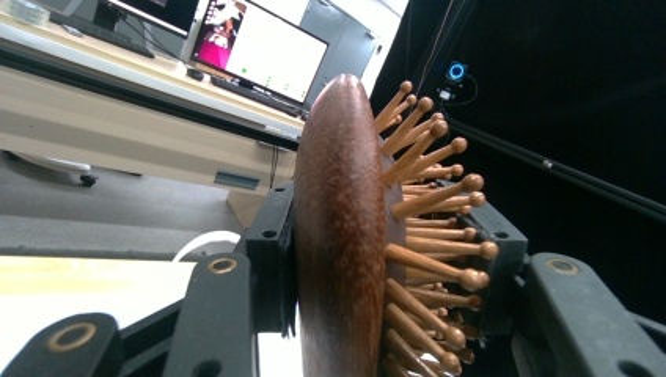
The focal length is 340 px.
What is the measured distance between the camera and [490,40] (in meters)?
1.385

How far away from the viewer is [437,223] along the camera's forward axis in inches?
3.86

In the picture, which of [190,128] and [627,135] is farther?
[190,128]

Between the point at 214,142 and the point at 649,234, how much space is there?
1.503 metres

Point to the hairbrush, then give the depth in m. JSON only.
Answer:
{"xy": [341, 236], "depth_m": 0.069}

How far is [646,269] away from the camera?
93.8cm

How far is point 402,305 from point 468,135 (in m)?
1.394

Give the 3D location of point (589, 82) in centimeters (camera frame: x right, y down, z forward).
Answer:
(84.1, -34.9, 111.0)

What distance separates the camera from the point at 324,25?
15.820 ft

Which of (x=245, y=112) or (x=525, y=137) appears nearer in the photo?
(x=525, y=137)

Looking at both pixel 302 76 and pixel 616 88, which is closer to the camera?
pixel 616 88

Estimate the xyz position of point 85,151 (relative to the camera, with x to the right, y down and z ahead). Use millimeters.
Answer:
(-905, -135, 1233)

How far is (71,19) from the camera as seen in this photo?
1.273 metres

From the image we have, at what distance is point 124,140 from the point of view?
127.9 centimetres

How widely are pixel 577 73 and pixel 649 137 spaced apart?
305 mm

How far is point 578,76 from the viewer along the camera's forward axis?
1.135 m

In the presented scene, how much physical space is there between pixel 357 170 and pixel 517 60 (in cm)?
149.6

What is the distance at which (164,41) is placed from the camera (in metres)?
1.720
